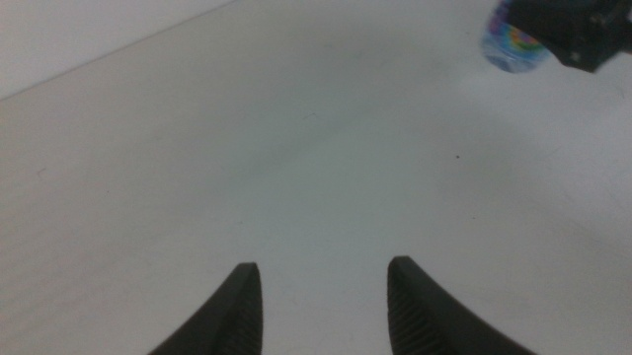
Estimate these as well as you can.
**Can you tell how far pixel [405, 73] is from the camera (m)?**
Around 0.503 meters.

**Can you tell how far pixel [76, 131] is from the camera (m)?**
Around 0.473 meters.

**Can you tell how far pixel [242, 53] is from the camera (m)?**
Around 0.530 meters.

**Can you tell how far pixel [290, 283] is from the camera (m)?**
Around 0.376 meters.

**Can you tell how far pixel [502, 326] is from the camera (m)?**
Around 0.352 meters.

**Can you tell how far pixel [371, 207] is from the camera (m)?**
Around 0.412 meters.

**What's the z-distance of pixel [27, 160] from the camera (m)?**
0.454 meters, roughly.

**For the log: distance between pixel [502, 326] and pixel [27, 160] (m)?**
Looks like 0.469 meters.

